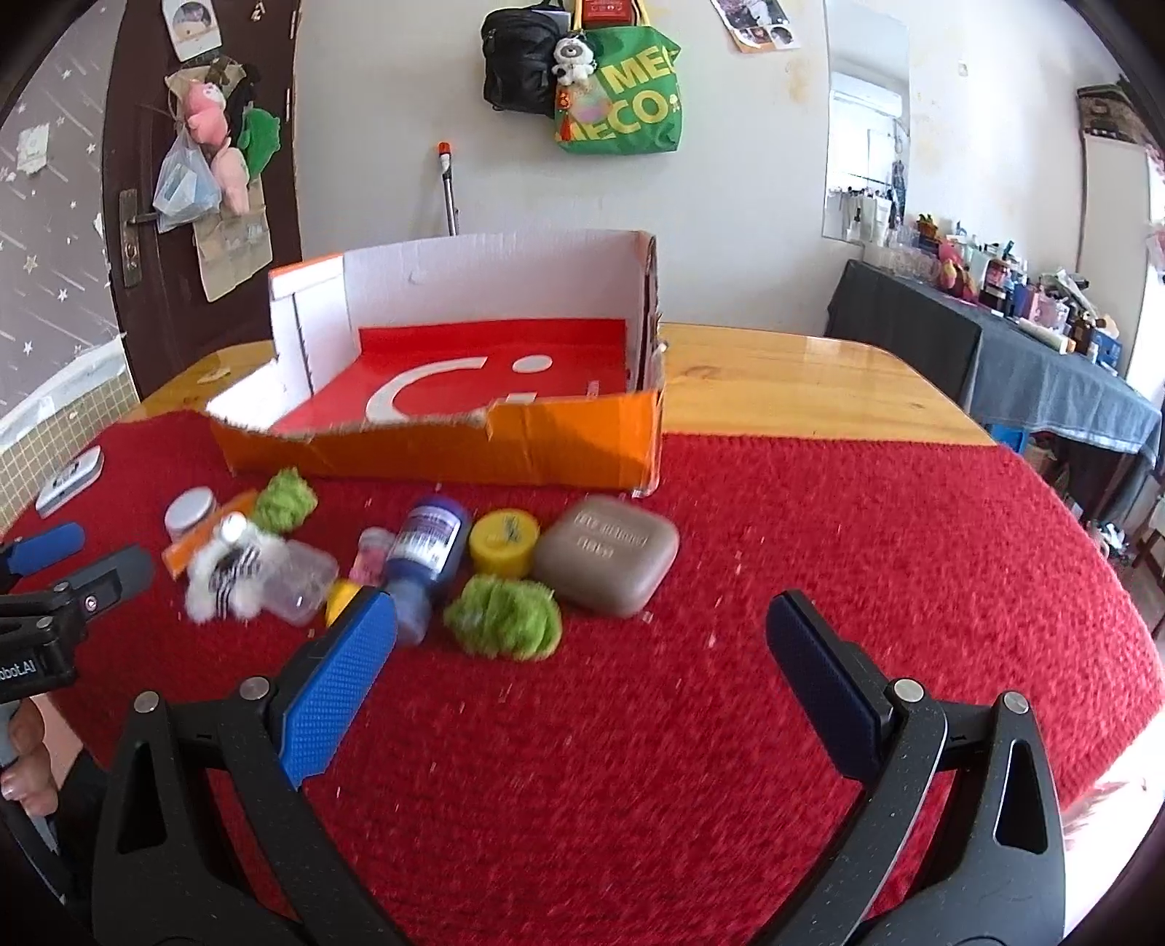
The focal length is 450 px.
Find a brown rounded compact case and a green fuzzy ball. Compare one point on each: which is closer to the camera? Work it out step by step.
Brown rounded compact case: at (609, 554), depth ~ 16.2 cm
Green fuzzy ball: at (504, 619), depth ~ 13.4 cm
Depths: 13.4 < 16.2
Closer to the camera: green fuzzy ball
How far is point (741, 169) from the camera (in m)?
1.007
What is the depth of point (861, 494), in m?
0.215
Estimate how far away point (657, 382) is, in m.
0.200
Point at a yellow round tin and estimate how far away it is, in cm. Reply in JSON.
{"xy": [504, 542], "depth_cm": 17.6}
